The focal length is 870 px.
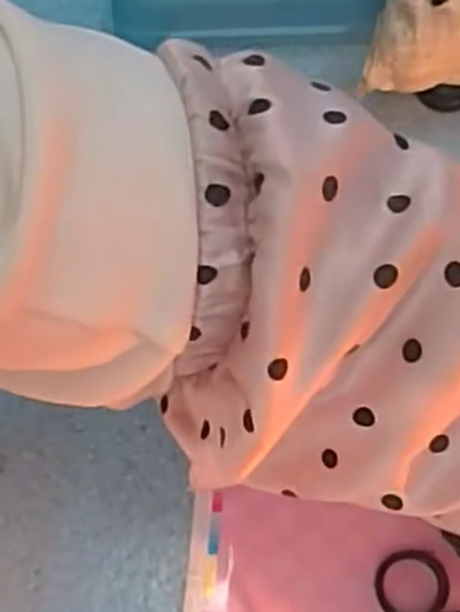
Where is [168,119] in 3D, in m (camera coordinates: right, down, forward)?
(-0.015, -0.045, 0.218)

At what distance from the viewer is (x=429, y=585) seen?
383 mm

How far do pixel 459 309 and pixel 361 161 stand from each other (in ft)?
0.151

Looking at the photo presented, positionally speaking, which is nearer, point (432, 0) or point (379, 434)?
point (379, 434)

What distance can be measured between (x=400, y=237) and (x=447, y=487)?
71 millimetres

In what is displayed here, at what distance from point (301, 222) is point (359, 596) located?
23.5cm

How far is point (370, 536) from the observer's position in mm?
395

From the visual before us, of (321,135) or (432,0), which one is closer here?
(321,135)

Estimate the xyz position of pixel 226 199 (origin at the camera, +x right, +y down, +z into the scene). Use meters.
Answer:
(-0.001, -0.026, 0.217)

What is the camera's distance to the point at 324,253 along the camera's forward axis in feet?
0.715

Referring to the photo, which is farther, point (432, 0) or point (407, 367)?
point (432, 0)

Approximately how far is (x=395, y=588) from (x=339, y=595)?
0.085 feet

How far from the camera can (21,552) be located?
402 millimetres

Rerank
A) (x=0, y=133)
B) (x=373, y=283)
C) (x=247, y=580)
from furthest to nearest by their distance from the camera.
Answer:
(x=247, y=580)
(x=373, y=283)
(x=0, y=133)

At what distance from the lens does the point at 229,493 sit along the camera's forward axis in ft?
1.334

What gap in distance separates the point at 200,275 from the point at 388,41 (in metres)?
0.243

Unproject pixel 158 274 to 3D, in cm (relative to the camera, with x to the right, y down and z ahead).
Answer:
(-1.7, -0.7, 21.3)

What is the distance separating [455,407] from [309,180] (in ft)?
0.237

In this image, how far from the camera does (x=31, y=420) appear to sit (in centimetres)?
42.3

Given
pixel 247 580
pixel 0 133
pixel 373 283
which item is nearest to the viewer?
pixel 0 133

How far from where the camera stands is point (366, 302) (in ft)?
0.719

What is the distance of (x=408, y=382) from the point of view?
231 mm

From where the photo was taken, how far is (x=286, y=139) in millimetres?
219
